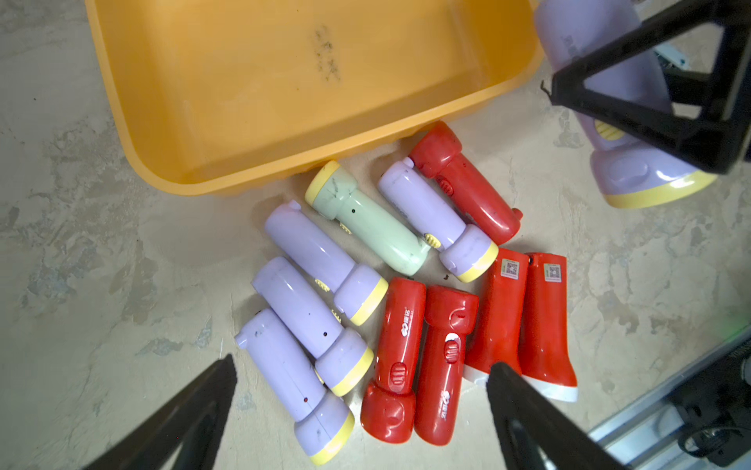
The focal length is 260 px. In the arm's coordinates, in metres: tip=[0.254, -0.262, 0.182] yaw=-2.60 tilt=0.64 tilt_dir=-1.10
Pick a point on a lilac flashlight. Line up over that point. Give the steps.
Lilac flashlight: at (626, 174)
Spot straight below the gripper: (357, 320)
Offset right in the picture ≈ 0.145 m
Offset up in the picture ≈ 0.084 m
Picture right, in the arm's axes = (cos(yaw), sin(yaw)) = (cos(-2.60), sin(-2.60)) = (-0.857, -0.516)
Picture up, in the arm's axes = (-sin(yaw), cos(yaw)) = (0.516, -0.857)
Move = offset right * picture right + offset up * picture up = 0.145 * (-0.857, -0.516) + 0.084 * (0.516, -0.857) = (-0.081, -0.147) m
Goal = tip + move = (0.254, -0.262) + (-0.081, -0.147) = (0.173, -0.409) m
Distance to move = sqrt((-0.081)^2 + (-0.147)^2) = 0.168 m
Lined up to begin with (within 0.02 m)? 0.168 >= 0.02, so no
